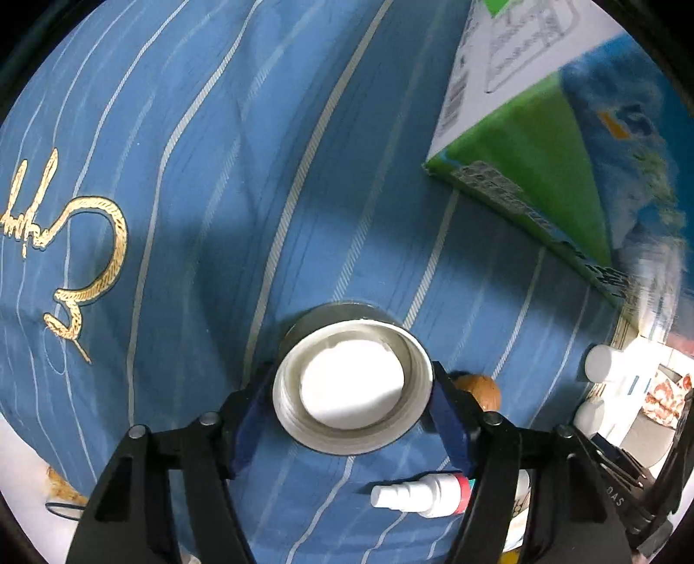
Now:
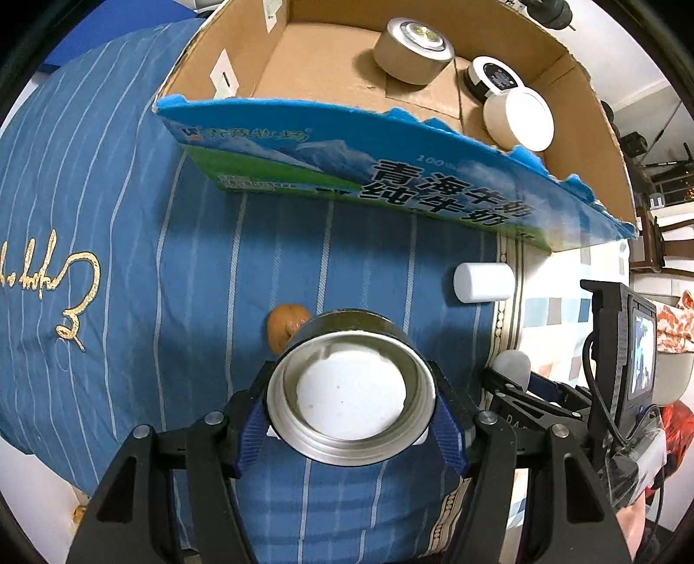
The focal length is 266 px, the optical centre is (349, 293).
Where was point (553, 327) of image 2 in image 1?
[613, 393]
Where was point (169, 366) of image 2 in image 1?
hidden
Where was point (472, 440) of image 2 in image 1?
on the gripper
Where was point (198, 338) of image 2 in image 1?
hidden
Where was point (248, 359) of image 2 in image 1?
hidden
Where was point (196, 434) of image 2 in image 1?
on the gripper
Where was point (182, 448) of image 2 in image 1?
on the gripper
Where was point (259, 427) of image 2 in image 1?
on the gripper
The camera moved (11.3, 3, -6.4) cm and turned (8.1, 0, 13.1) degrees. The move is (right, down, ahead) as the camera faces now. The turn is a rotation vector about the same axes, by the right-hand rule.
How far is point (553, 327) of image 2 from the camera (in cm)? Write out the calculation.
Match in image 1: (613, 393)
Lens distortion: too large to triangulate
Depth ≈ 22.7 cm
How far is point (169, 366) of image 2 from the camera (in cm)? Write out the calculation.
Match in image 1: hidden, so can't triangulate
Depth ≈ 17.9 cm
